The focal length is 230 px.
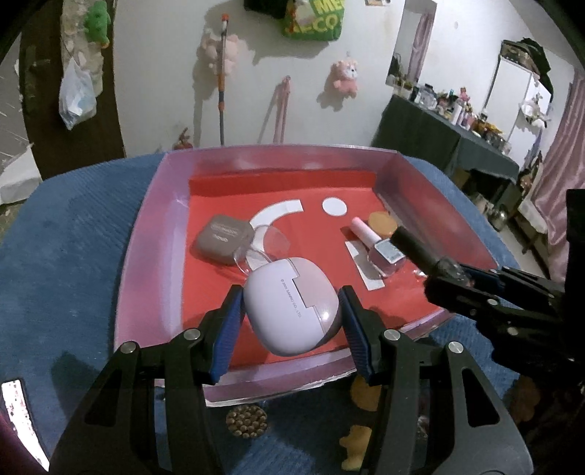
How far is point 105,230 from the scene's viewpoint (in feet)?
0.681

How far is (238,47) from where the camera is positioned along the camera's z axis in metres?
0.903

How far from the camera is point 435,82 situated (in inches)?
47.13

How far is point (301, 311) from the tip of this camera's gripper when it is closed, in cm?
3.3

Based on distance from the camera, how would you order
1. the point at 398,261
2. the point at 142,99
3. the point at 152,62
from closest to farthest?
the point at 398,261
the point at 152,62
the point at 142,99

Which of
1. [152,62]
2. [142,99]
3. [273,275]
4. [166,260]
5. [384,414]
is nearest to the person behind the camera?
[384,414]

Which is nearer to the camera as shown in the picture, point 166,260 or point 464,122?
point 166,260

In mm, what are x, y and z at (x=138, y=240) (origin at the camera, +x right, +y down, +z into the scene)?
(-107, 5, 134)

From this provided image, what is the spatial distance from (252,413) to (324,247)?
0.176 meters

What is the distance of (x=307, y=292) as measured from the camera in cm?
10.4

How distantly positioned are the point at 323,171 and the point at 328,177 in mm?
13

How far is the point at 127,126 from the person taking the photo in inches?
41.03

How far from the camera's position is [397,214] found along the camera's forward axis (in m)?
0.299

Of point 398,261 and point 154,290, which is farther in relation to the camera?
point 398,261

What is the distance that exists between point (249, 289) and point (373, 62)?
1609mm

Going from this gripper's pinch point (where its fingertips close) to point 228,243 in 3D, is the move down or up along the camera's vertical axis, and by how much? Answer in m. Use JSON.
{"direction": "up", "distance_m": 0.026}

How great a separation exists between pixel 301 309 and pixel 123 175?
0.355 meters

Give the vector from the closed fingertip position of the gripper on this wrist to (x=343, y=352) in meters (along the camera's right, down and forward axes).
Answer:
(0.043, 0.061, 0.029)

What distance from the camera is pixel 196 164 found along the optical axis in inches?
9.19

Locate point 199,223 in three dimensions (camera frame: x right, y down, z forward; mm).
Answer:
(-100, -11, 235)

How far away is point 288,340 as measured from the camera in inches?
3.65

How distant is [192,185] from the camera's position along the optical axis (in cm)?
24.8

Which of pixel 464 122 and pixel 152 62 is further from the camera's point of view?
pixel 464 122

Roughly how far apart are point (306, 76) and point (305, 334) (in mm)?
1432

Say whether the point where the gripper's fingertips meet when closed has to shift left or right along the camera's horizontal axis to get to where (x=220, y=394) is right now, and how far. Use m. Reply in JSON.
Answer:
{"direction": "left", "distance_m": 0.042}

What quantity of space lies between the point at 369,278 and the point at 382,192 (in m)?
0.171

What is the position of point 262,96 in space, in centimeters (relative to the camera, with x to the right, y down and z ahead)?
(-16.7, -82.1, 116.7)
